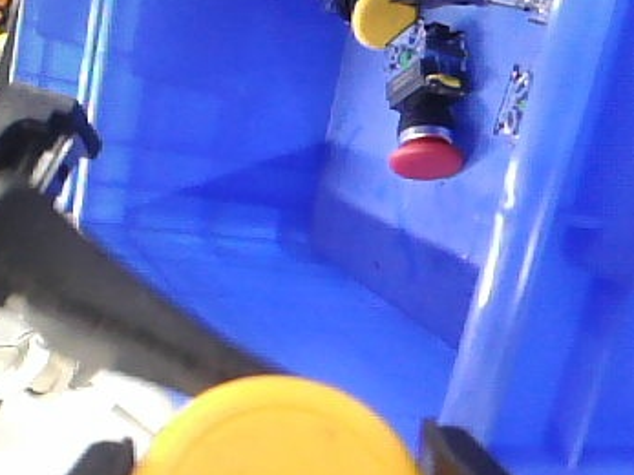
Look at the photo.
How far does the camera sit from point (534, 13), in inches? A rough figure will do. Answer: 16 in.
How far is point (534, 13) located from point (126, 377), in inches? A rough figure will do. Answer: 12 in.
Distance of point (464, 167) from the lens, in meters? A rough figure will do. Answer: 0.46 m.
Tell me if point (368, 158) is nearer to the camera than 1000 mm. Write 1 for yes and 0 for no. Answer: 1
